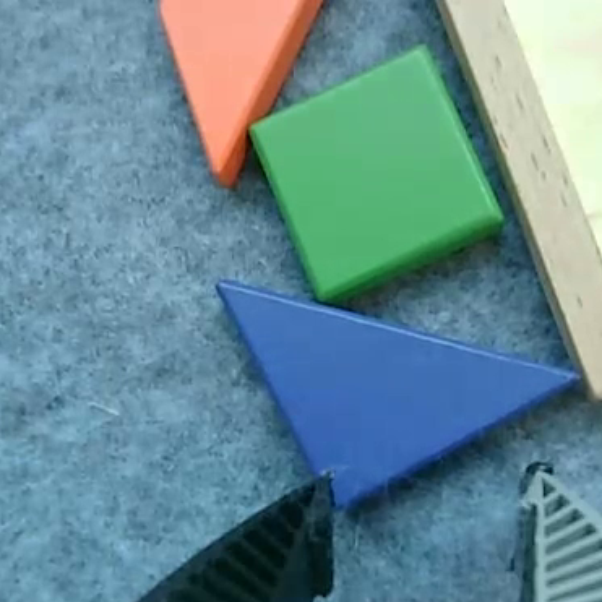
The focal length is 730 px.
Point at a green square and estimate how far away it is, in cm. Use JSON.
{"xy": [375, 171], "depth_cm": 12.7}
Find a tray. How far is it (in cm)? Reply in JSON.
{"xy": [557, 260], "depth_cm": 12.2}
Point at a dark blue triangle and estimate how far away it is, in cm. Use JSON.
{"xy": [388, 390], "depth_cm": 12.3}
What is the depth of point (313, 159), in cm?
12.8
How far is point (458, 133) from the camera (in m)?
0.13
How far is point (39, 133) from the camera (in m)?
0.14
